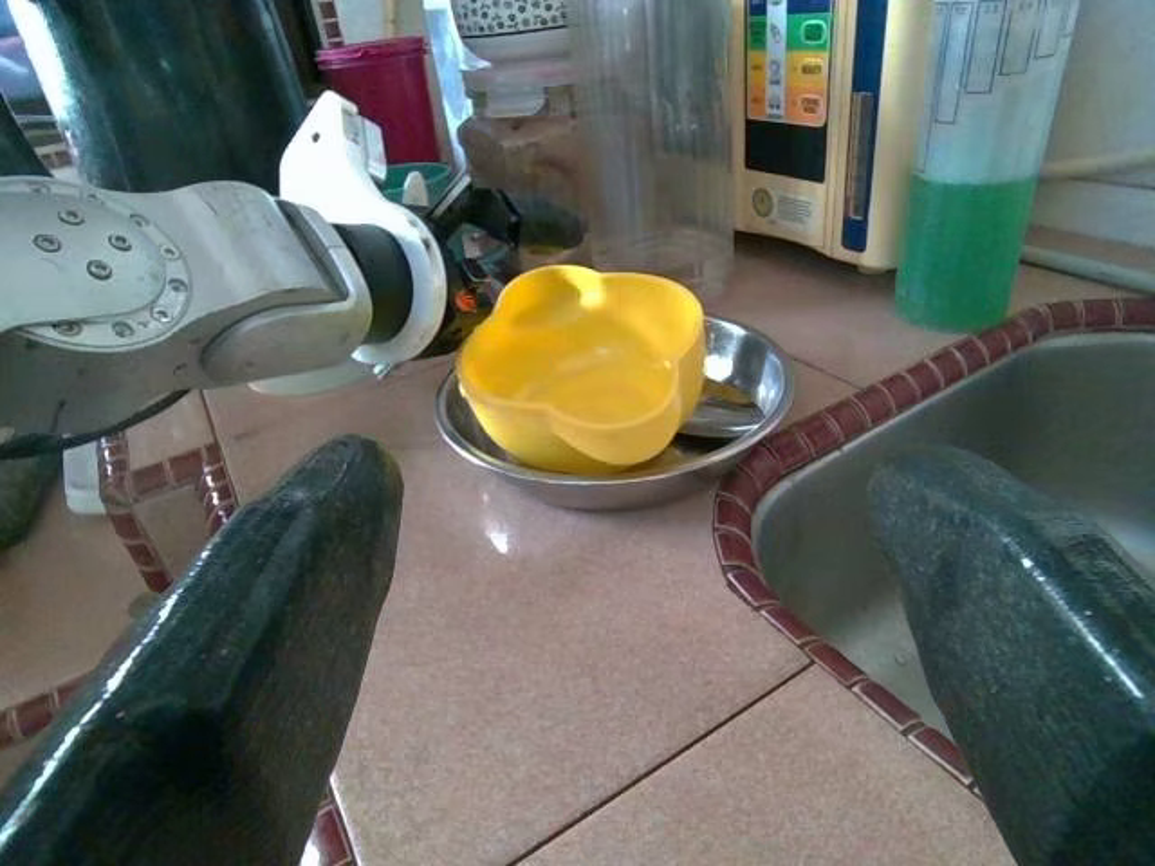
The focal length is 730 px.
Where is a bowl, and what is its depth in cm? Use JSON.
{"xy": [582, 368], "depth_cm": 35.4}
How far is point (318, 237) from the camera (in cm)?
25.9
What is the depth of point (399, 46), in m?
0.702
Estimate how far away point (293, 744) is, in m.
0.067
